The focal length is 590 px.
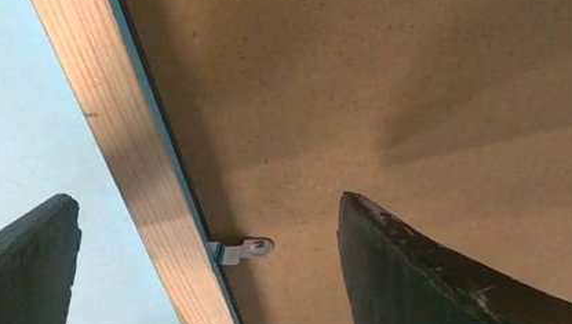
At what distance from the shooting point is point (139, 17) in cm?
12.6

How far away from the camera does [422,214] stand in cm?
18.3

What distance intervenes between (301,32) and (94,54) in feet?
0.157

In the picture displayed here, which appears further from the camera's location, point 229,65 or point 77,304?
point 77,304

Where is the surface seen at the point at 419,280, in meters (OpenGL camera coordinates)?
(0.020, -0.018, -0.096)

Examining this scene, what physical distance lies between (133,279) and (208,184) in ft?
0.167

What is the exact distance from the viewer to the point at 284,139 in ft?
0.510

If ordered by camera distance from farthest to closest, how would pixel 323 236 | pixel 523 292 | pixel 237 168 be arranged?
1. pixel 323 236
2. pixel 237 168
3. pixel 523 292

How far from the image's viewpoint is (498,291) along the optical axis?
0.296 ft

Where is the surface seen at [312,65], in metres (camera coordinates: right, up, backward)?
(0.006, 0.023, -0.144)

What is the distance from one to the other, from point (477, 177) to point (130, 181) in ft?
0.328

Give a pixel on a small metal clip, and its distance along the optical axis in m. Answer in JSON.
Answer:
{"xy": [243, 250], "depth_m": 0.175}

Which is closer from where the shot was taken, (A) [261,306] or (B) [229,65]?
(B) [229,65]

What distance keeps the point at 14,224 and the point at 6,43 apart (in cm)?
4.5

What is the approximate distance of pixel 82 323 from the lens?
0.195m

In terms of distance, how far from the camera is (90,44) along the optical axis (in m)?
0.117

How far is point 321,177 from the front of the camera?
0.166 meters

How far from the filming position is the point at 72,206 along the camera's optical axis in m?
0.137
